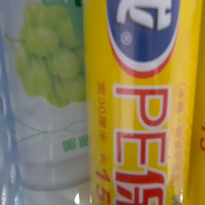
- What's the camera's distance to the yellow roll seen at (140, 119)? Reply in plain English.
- Roughly 6.0 cm.
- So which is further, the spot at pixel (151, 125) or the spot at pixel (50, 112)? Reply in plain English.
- That's the spot at pixel (50, 112).
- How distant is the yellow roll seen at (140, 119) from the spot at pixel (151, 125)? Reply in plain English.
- 0.4 cm
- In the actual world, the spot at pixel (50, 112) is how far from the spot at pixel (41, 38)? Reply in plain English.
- ~2.6 cm
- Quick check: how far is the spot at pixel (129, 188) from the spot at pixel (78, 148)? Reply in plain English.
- It's about 3.3 cm.
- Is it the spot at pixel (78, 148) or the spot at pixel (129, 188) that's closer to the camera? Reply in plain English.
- The spot at pixel (129, 188) sits closer.
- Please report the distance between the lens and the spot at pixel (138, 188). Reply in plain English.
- I'd say 6.4 cm.
